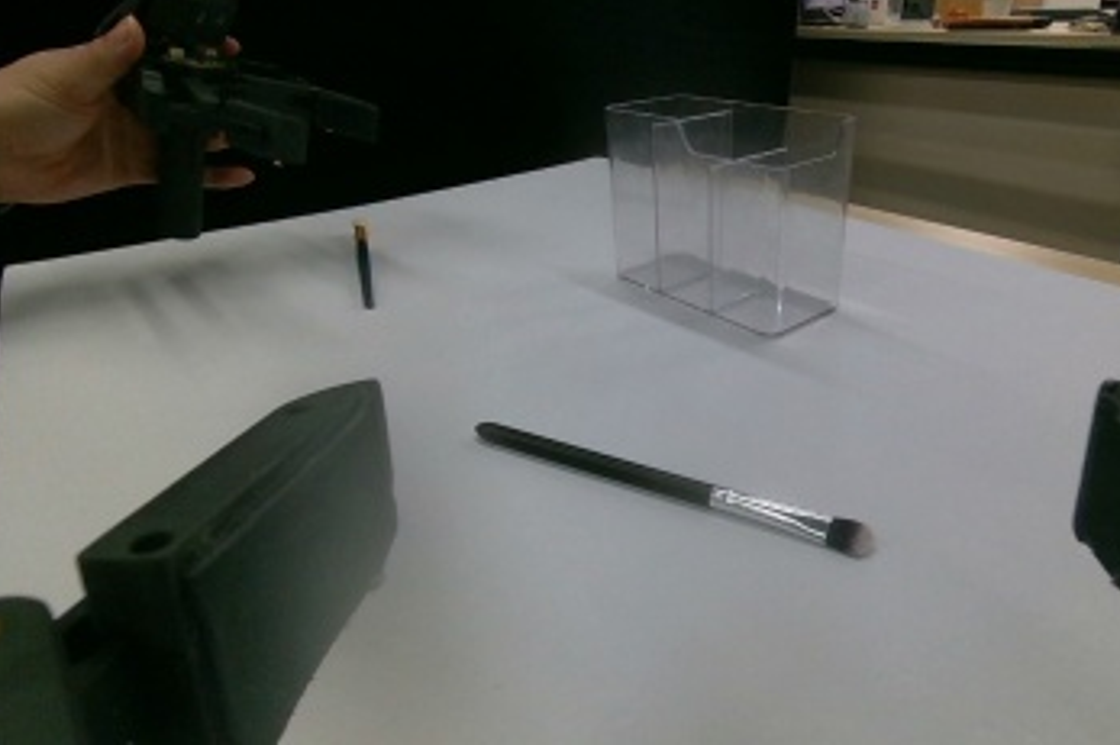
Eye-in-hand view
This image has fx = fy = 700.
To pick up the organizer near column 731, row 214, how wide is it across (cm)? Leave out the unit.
13.1
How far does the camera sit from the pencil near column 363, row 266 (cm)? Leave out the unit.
43.5
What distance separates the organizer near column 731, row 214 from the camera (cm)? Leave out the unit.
33.8
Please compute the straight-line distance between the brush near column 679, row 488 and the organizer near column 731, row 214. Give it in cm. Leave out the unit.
15.2
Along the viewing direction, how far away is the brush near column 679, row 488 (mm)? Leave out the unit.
241
